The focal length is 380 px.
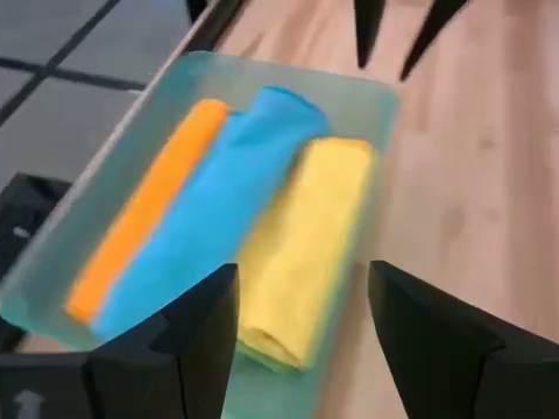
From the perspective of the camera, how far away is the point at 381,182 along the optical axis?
0.324 m

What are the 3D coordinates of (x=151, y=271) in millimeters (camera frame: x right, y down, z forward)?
(-67, 33, 196)

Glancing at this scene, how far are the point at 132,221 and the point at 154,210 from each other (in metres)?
0.018

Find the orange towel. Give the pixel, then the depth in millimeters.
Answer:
[148, 210], 271 millimeters

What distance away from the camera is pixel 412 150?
1.122 feet

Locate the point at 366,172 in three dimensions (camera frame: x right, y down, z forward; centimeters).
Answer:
(5.5, -2.3, 24.2)

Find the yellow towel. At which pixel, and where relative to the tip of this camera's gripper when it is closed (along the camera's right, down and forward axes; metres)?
[304, 234], offset (0.008, -0.006, 0.104)

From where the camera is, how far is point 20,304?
212mm

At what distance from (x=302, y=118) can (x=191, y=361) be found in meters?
0.236

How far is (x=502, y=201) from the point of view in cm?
30.8

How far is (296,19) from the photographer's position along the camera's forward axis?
468mm

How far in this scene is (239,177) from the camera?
0.780 feet

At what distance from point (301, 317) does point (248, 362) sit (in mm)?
74

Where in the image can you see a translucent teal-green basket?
(356, 103)

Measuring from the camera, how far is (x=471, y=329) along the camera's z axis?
2.60 inches

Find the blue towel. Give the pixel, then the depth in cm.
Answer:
(223, 192), 23.0 cm

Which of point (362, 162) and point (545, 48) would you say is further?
point (545, 48)

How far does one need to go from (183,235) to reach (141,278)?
1.28 inches

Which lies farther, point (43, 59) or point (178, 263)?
point (43, 59)

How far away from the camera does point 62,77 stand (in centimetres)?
154.2

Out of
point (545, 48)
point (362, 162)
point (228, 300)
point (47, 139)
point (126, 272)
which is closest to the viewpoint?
point (228, 300)
